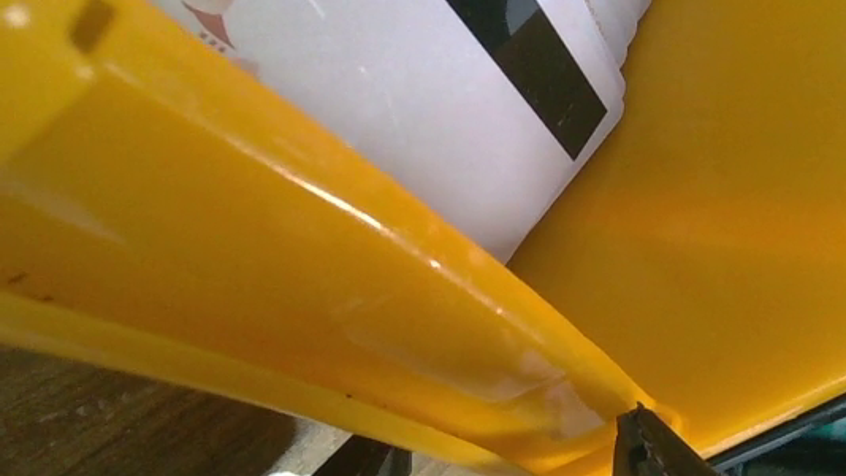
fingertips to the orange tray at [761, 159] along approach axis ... 3.9 centimetres.
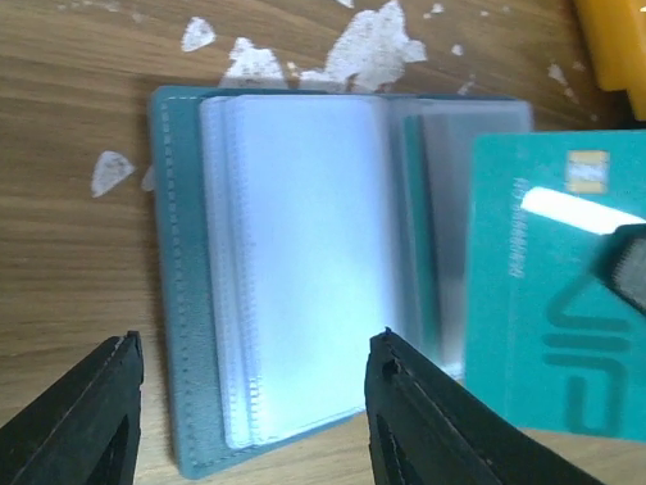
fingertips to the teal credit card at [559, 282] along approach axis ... 3.8 centimetres.
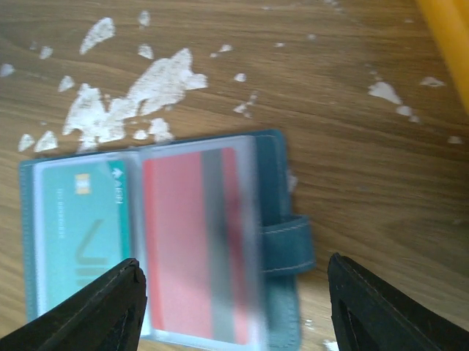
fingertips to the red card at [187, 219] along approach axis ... 4.1 centimetres.
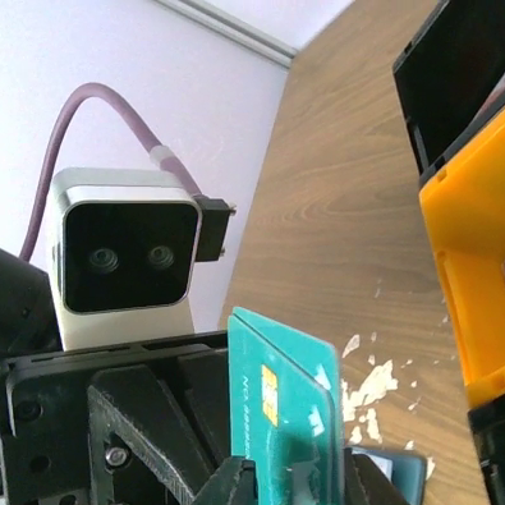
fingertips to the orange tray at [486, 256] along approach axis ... 20.0 centimetres.
